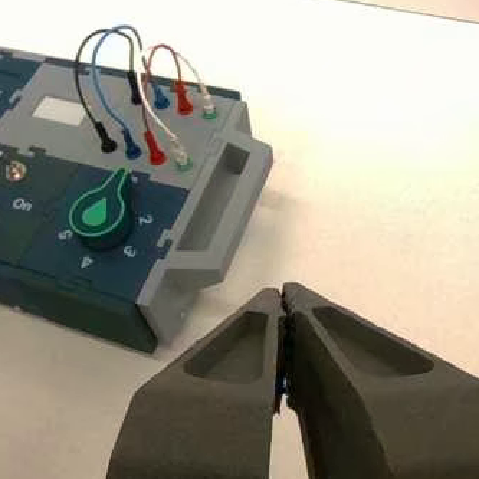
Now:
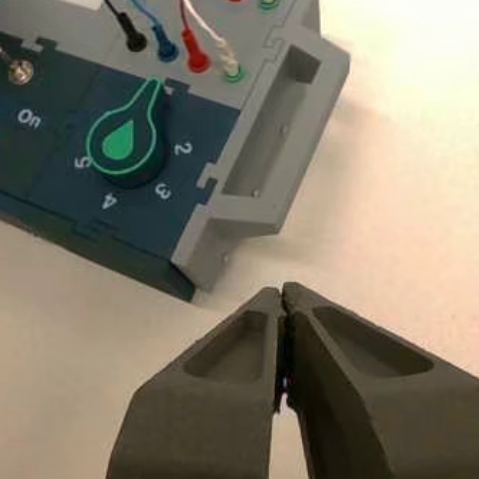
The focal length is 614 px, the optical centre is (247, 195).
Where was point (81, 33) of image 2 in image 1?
[65, 142]
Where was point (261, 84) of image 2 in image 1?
[205, 170]
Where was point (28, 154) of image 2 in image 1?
[20, 231]
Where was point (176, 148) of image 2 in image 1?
[140, 220]
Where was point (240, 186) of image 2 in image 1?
[191, 245]
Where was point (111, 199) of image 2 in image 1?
[88, 260]
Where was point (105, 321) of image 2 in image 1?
[79, 379]
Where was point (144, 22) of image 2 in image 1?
[116, 128]
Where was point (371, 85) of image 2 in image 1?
[294, 180]
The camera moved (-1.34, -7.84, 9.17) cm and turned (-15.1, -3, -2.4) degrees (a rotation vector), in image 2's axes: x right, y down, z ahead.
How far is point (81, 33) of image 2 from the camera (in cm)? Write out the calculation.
Match in image 1: (65, 142)
Lens distortion: small
With the camera's turn undone = (65, 142) rotated by (15.1, 3, 2.4) degrees = (96, -34)
Parallax in y = -34 - 33 = -67 px
Pixels from centre = -34 - 195 = -229 px
Depth = (focal length * move down - pixels from centre * move ahead) / parallax = (614 * (-7.84) - (-229) * 9.17) / (-67) = (-4813.76 - (-2099.93)) / (-67) = -2713.83 / (-67) = 40.5 cm
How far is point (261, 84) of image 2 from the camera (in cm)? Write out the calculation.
Match in image 1: (205, 170)
Lens distortion: small
With the camera's turn undone = (205, 170) rotated by (15.1, 3, 2.4) degrees = (241, 1)
Parallax in y = 1 - 84 = -83 px
Pixels from centre = 1 - 195 = -194 px
Depth = (focal length * move down - pixels from centre * move ahead) / parallax = (614 * (-7.84) - (-194) * 9.17) / (-83) = (-4813.76 - (-1778.98)) / (-83) = -3034.78 / (-83) = 36.6 cm
